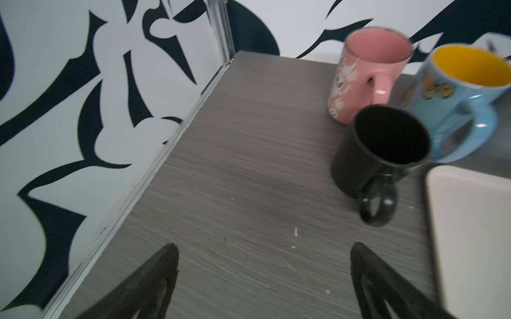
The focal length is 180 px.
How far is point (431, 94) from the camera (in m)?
0.22
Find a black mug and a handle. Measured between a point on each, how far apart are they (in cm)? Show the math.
Black mug: pixel (378, 166), depth ≈ 18.3 cm
Handle: pixel (380, 187), depth ≈ 18.3 cm
Difference across the image ≈ 2.0 cm
Depth difference = 18.3 - 18.3 = 0.0 cm
Straight-line distance = √(difference across the image² + depth difference²) = √(2.0² + 0.0²) = 2.0 cm
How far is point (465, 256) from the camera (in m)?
0.21
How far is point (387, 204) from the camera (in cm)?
17.6
